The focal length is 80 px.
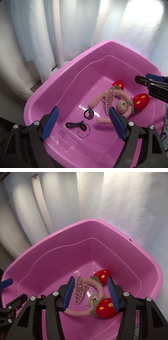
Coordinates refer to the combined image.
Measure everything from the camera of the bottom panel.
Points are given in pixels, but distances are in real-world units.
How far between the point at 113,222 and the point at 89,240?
10.9 centimetres

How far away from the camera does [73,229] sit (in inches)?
8.46

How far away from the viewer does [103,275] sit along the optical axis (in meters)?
0.27

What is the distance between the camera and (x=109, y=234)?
0.637 ft

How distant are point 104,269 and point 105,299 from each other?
0.483ft

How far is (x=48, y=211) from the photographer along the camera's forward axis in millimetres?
269

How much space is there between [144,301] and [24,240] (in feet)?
1.64

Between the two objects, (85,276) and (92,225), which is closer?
(92,225)

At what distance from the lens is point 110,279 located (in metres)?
0.10

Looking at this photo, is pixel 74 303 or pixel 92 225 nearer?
pixel 92 225

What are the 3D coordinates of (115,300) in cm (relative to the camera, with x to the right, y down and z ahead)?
(3.3, 4.6, 6.9)

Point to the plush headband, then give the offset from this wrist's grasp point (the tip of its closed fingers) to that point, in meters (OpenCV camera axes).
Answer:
(101, 288), offset (0.039, 0.056, 0.097)

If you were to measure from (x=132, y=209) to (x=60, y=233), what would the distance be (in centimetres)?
18.0

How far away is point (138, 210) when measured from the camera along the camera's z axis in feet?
0.31

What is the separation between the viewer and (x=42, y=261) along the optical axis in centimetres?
22.0

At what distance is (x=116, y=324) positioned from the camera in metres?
0.08

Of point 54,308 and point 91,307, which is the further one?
point 91,307

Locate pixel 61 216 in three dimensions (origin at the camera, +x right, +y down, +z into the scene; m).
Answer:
(-0.102, -0.175, 0.309)
